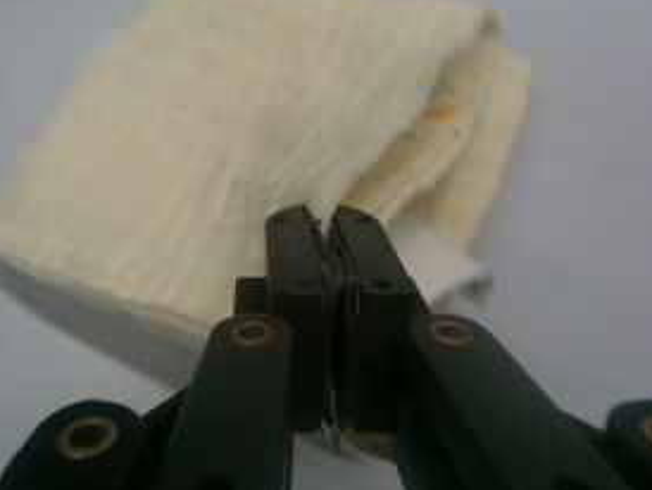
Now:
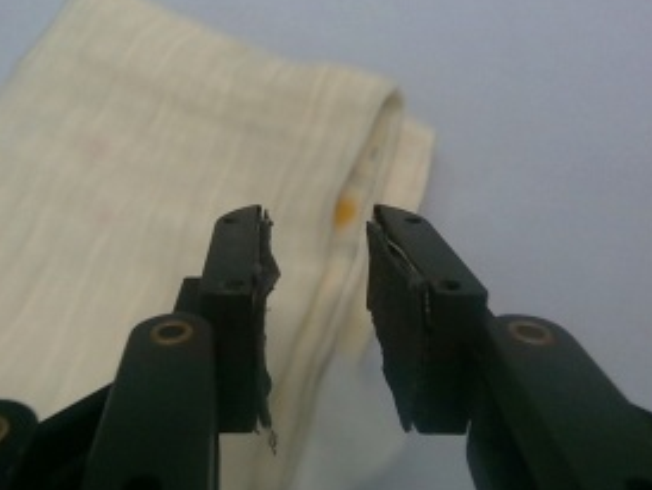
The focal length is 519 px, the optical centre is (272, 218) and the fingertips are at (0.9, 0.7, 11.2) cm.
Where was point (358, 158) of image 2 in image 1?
[455, 74]
